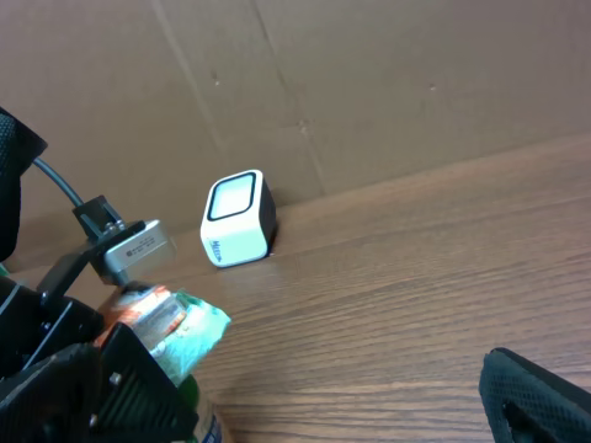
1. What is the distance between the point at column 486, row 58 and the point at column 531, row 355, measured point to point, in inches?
15.2 inches
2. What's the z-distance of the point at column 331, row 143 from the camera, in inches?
24.0 inches
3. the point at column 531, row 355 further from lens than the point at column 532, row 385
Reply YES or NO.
YES
